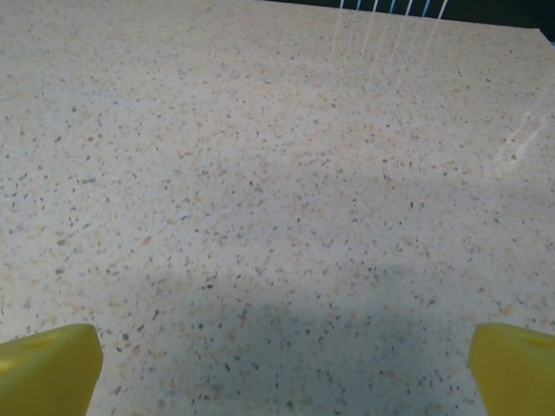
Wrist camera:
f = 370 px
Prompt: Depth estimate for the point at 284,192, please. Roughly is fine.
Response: approximately 23cm

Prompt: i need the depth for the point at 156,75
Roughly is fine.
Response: approximately 30cm

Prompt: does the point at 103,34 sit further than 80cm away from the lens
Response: no

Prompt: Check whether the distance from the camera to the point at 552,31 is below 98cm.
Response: yes

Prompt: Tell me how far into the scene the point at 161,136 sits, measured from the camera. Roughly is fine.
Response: approximately 25cm

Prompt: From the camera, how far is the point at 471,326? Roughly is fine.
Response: approximately 18cm

